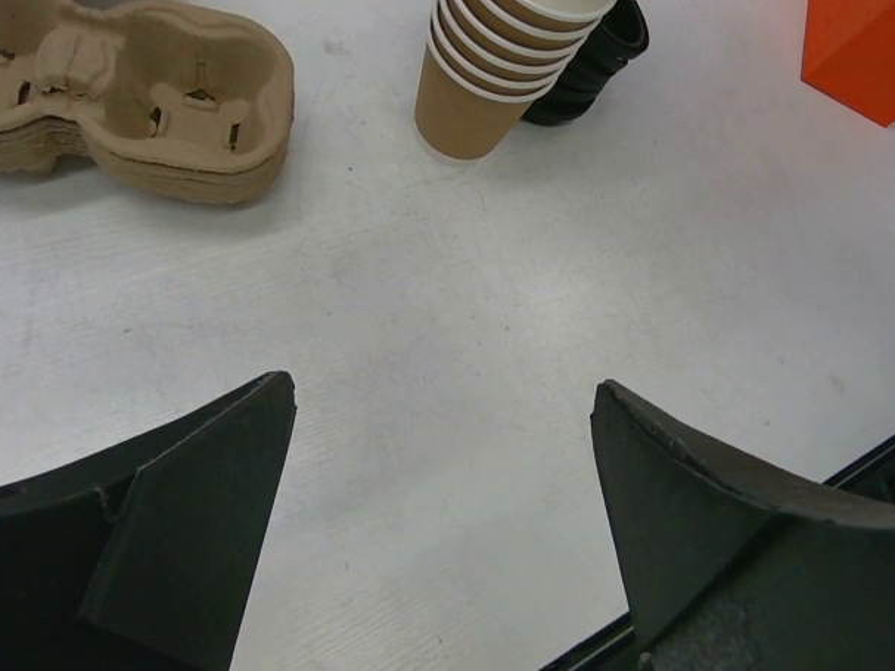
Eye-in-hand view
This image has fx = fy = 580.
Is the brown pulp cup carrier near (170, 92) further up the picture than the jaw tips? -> yes
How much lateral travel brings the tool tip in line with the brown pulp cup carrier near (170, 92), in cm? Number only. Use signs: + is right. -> -17.2
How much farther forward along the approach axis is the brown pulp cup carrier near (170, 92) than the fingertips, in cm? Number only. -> 24.1
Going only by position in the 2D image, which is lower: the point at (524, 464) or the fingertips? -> the point at (524, 464)
